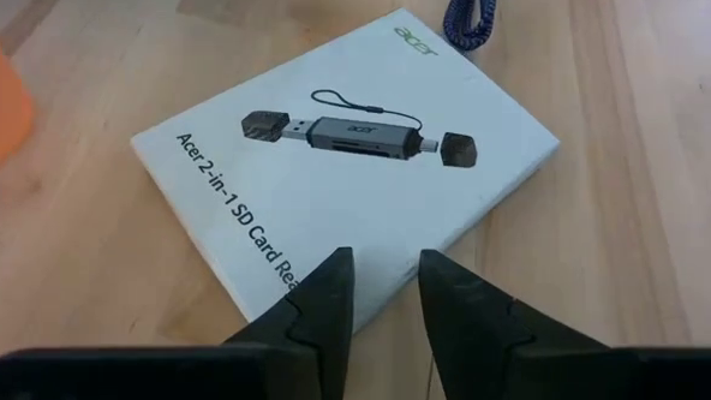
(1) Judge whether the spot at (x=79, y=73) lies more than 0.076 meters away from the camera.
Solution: yes
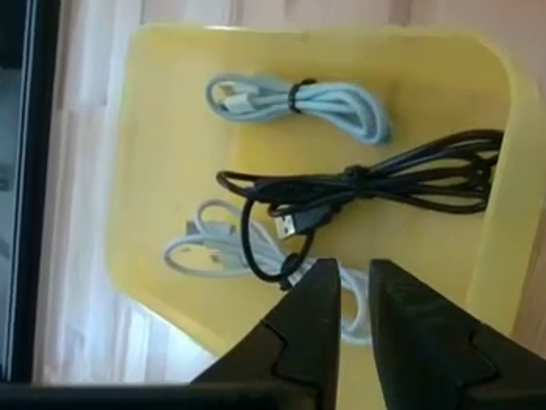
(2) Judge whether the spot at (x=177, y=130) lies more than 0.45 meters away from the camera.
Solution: no
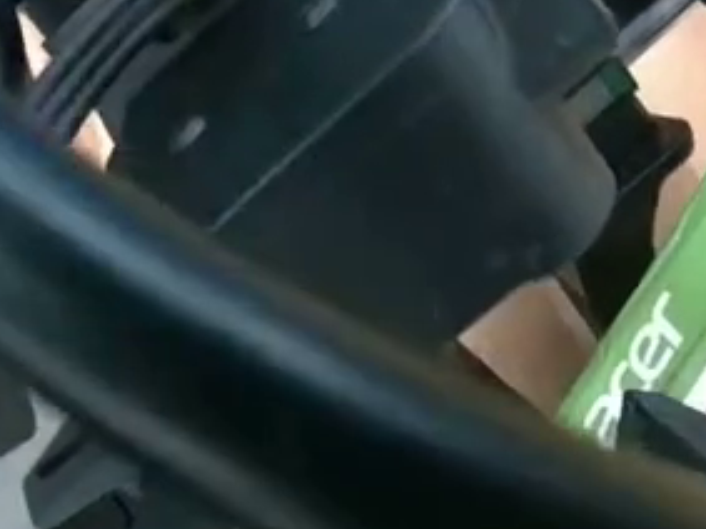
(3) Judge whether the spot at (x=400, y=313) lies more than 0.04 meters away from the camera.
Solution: yes
